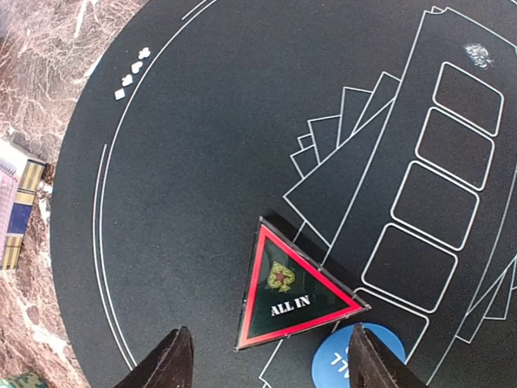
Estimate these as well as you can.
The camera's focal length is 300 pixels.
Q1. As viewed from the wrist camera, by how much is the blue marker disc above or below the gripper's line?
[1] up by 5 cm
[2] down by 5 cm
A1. [2]

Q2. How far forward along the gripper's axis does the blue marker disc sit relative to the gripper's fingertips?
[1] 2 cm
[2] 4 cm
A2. [1]

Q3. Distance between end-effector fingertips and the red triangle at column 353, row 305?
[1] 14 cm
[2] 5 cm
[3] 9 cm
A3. [2]

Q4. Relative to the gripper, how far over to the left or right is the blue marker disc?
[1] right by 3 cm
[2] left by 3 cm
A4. [1]

